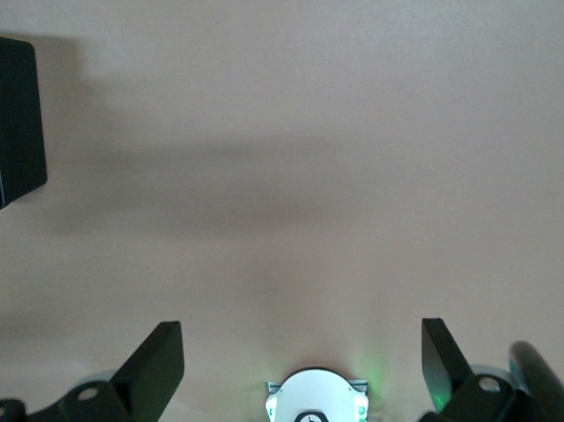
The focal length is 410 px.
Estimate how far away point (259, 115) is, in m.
0.621
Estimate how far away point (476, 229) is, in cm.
66.1
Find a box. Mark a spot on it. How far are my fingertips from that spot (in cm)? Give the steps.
Where the fingertips would meet: pixel (302, 325), depth ≈ 16.4 cm
Box: pixel (11, 125), depth ≈ 55.1 cm
Forward = object depth − fingertip depth = 55.1 − 16.4 = 38.7 cm
Right of the fingertips ≈ -42.5 cm
Down from the fingertips ≈ -13.2 cm
Distance = √(forward² + right² + down²) = √(38.7² + (-42.5)² + (-13.2)²) = 59.0 cm
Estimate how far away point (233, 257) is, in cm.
68.5
